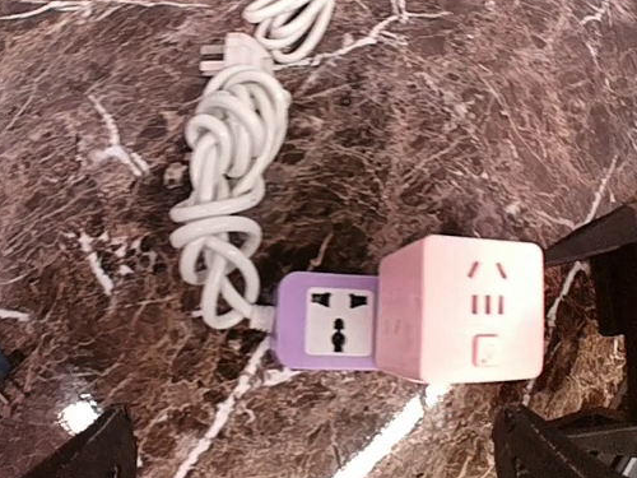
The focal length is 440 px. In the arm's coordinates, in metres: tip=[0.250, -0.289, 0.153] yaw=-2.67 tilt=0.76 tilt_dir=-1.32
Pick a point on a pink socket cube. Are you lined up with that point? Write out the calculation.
Pink socket cube: pixel (461, 304)
Spot straight below the gripper: (267, 388)
Gap right in the picture: about 0.068 m
Gap up in the picture: about 0.036 m
Picture right, in the arm's axes = (cos(yaw), sin(yaw)) = (cos(-2.67), sin(-2.67)) = (-0.891, -0.454)
Picture up, in the arm's axes = (-sin(yaw), cos(yaw)) = (0.454, -0.891)
Move = gap right * picture right + gap up * picture up = 0.068 * (-0.891, -0.454) + 0.036 * (0.454, -0.891) = (-0.044, -0.063) m
Target = tip + move = (0.250, -0.289) + (-0.044, -0.063) = (0.206, -0.352) m
Length of the move = sqrt((-0.044)^2 + (-0.063)^2) = 0.077 m
Lined up (within 0.02 m)? 0.077 >= 0.02, so no
